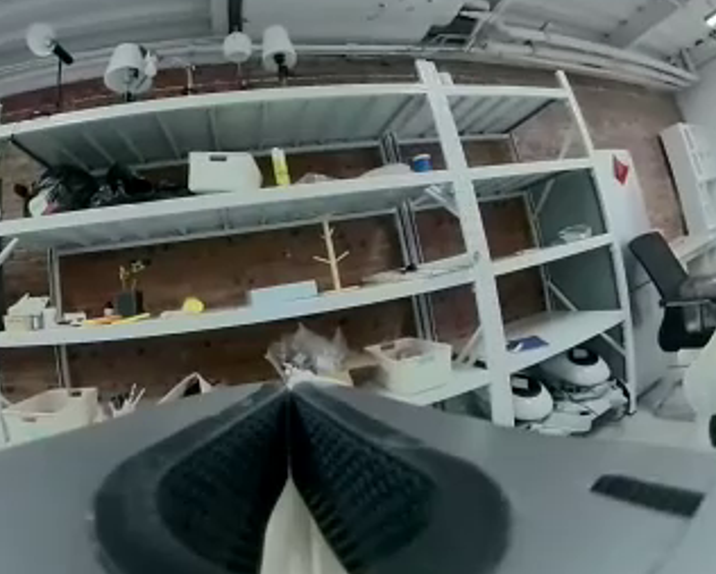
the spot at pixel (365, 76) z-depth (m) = 2.00
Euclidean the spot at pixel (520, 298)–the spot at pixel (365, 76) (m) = 1.81
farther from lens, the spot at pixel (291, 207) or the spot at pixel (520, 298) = spot at pixel (520, 298)
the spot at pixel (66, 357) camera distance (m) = 1.39
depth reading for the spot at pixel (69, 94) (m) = 1.37
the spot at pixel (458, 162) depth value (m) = 1.41
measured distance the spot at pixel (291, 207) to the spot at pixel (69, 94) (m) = 1.63
